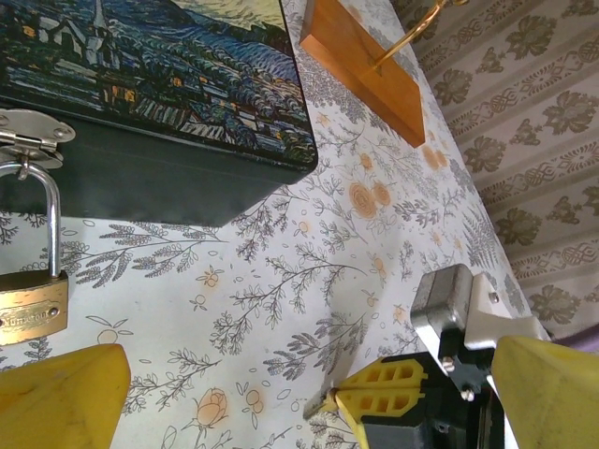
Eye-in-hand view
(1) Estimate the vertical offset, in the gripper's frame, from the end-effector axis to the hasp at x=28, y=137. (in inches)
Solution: 1.9in up
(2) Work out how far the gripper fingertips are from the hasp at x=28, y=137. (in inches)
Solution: About 4.3in
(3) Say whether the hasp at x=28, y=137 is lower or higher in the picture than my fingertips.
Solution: Higher
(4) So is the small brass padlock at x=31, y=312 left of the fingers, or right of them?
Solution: Left
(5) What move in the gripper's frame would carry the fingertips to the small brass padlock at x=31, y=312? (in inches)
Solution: 4.2in to the left / 0.8in down / 1.6in forward
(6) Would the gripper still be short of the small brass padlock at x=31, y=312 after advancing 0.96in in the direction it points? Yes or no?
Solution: Yes
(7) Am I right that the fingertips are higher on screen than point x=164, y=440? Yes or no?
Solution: Yes
